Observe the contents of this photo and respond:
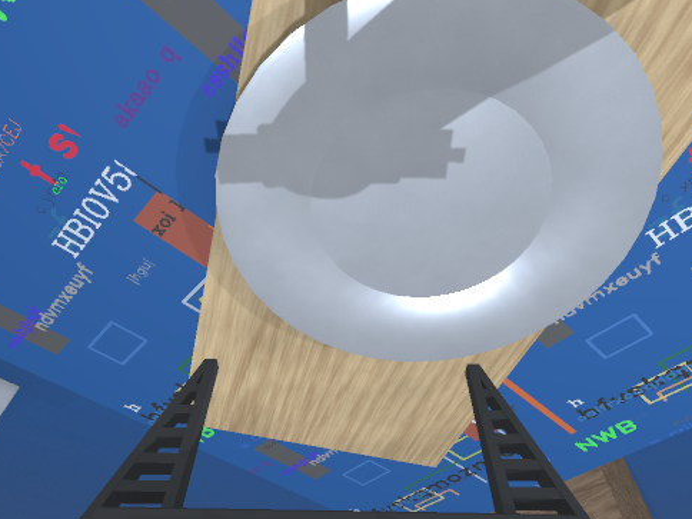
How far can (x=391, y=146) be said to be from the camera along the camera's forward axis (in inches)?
9.30

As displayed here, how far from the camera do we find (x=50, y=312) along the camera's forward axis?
312mm

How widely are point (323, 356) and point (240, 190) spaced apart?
14.3 cm

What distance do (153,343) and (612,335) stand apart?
0.308 meters

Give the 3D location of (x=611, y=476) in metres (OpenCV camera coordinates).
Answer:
(0.699, 0.573, 1.272)

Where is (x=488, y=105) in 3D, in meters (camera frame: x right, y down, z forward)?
(0.066, -0.071, 0.223)

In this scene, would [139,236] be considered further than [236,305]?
No

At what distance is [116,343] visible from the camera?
12.96 inches

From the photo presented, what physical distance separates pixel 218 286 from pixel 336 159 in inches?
4.50

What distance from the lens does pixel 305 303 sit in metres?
0.289

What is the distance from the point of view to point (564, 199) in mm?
251

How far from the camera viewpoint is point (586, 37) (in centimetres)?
19.7

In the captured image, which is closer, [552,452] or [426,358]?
[426,358]

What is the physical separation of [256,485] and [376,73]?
178.6cm

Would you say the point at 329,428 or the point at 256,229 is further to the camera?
the point at 329,428

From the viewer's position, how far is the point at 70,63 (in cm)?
21.8

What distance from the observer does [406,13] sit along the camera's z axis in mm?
193

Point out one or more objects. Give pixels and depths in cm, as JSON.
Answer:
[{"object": "plate", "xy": [438, 169], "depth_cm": 24.3}]
